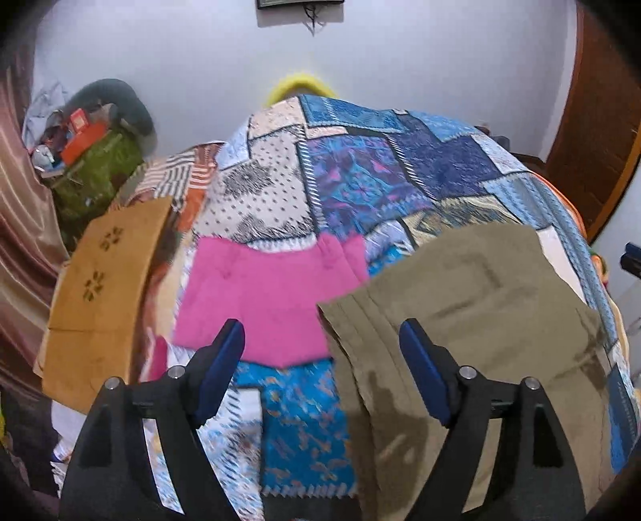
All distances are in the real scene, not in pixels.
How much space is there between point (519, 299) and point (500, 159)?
384mm

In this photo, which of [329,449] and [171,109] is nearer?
[329,449]

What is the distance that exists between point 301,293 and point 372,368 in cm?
14.1

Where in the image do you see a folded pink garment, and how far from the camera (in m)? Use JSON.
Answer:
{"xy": [272, 297], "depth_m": 0.309}

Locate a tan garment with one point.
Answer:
(100, 289)

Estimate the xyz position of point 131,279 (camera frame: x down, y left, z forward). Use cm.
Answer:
(4.0, 35.7, 36.0)

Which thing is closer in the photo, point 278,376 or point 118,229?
point 278,376

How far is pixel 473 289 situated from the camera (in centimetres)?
20.6

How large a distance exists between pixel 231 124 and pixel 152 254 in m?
1.059

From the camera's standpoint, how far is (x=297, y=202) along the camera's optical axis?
0.430m

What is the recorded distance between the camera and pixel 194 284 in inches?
12.19

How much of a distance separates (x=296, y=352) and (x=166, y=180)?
66.9cm

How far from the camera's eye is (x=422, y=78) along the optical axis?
40.99 inches

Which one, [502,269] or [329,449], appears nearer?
[329,449]

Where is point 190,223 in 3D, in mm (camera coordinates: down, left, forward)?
(-88, 332, 560)

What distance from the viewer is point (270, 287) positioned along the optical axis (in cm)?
31.9

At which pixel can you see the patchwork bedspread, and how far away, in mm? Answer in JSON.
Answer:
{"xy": [360, 168], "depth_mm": 442}

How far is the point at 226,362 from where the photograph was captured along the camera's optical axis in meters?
0.087

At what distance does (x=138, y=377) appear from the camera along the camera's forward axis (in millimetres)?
280

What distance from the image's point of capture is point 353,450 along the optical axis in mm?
157
